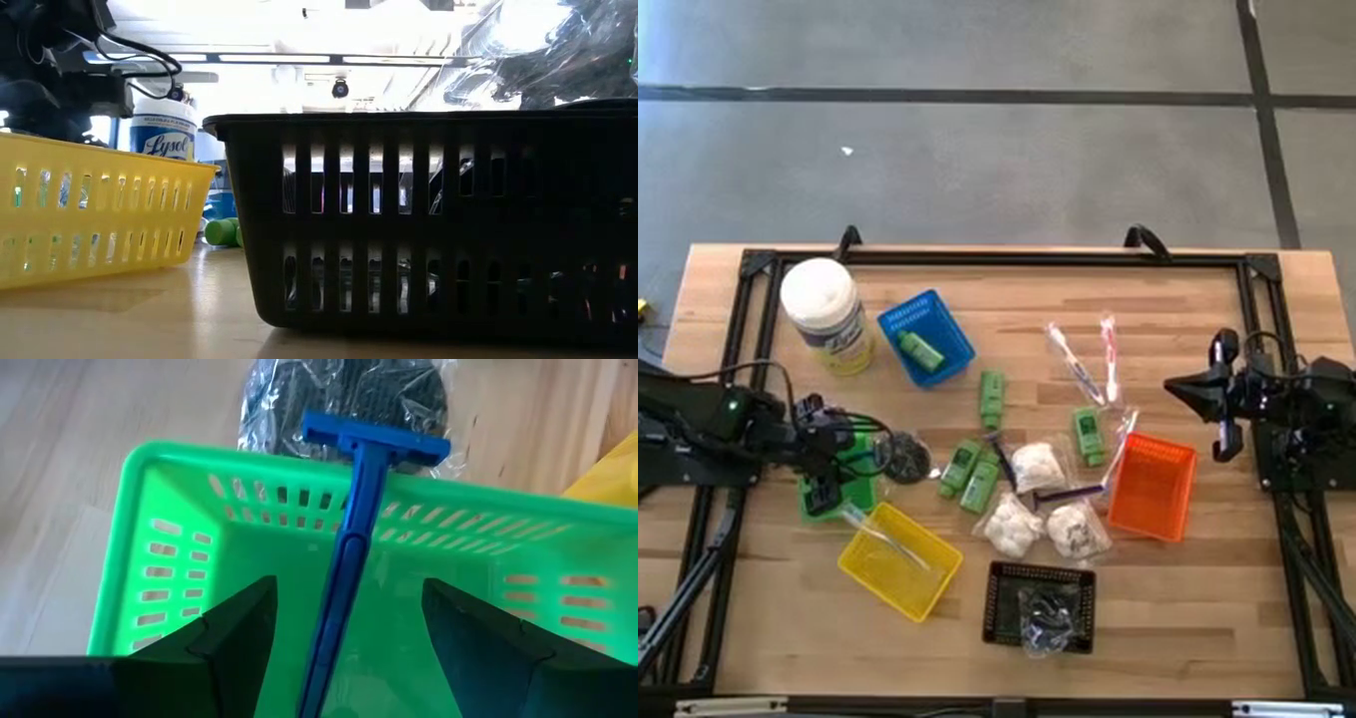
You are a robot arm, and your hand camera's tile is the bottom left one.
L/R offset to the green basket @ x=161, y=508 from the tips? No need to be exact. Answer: Roughly 2 inches left.
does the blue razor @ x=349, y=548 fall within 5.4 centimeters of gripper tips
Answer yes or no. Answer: yes
